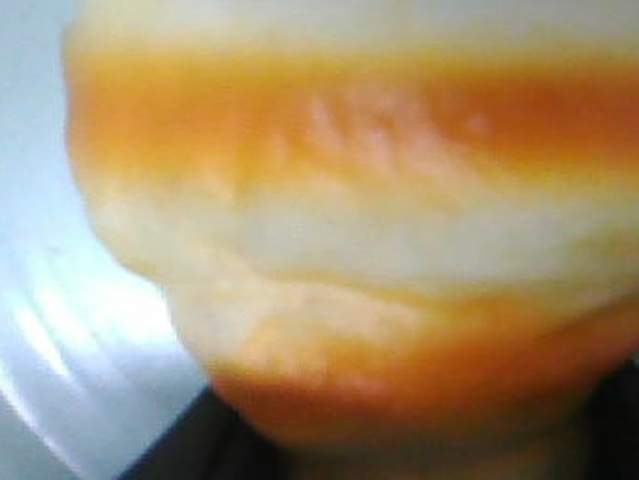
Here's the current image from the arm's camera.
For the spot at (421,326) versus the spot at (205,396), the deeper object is the spot at (205,396).
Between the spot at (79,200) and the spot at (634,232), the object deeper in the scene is the spot at (79,200).
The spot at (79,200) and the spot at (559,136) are 3 inches apart.
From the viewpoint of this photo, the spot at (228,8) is 3 inches away.
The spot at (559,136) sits 3 inches from the camera.
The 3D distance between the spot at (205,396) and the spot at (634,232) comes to 2 inches.
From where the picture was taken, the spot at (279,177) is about 3 inches away.
